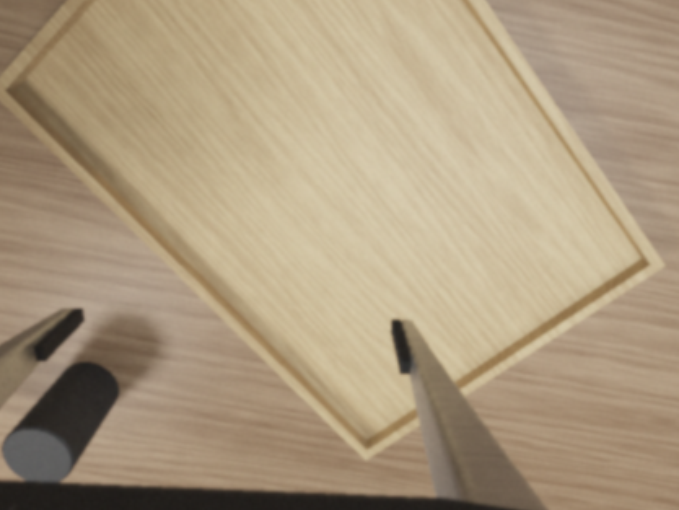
For this image, is the camera closer to the spot at [82, 465] or not, when compared with the tray at pixel [331, 160]? Answer yes or no. No.
Give the depth of the cylinder at pixel [61, 424] relative to the camera. ~281mm.
between the spot at [393, 321] and the spot at [554, 25] which is further from camera The spot at [554, 25].
Give me the range from the camera to the spot at [205, 108]. ~278mm.
Camera-to-spot at [347, 124] range? ~282mm.
What's the 3D distance the spot at [554, 25] to the spot at [205, 108]? ~188mm.
